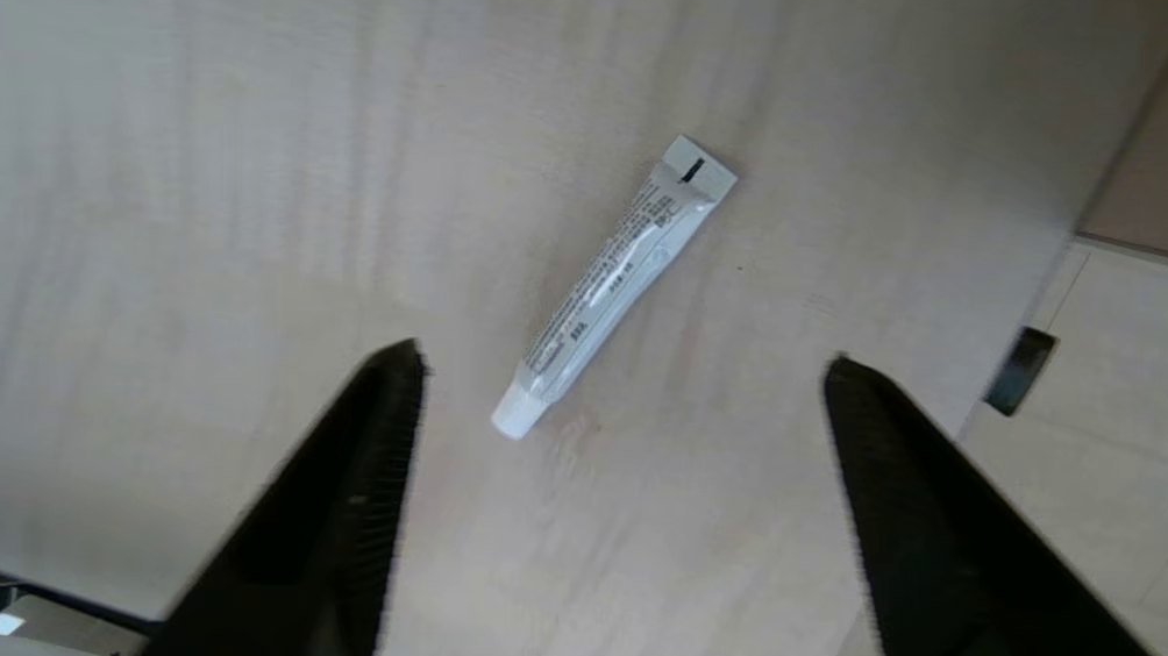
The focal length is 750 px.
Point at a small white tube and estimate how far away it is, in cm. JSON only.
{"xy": [690, 180], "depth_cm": 15.7}
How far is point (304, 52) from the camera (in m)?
0.161
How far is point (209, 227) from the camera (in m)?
0.175
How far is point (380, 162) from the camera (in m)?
0.167
